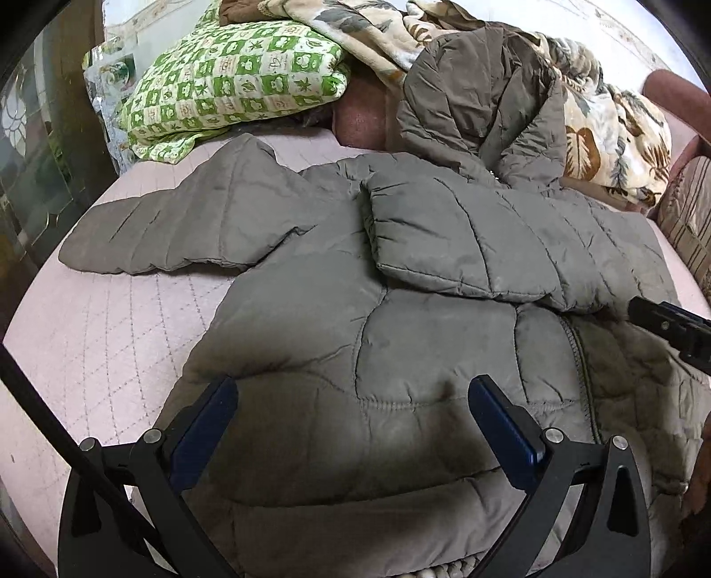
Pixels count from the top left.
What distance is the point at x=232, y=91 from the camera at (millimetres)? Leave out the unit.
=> 320
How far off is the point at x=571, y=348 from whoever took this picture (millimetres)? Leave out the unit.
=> 147
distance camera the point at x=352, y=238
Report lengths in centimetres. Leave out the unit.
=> 20.5
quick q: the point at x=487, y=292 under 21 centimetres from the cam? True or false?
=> true
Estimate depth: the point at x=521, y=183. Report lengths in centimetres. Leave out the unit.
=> 29.1
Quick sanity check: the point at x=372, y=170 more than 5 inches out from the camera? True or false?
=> true
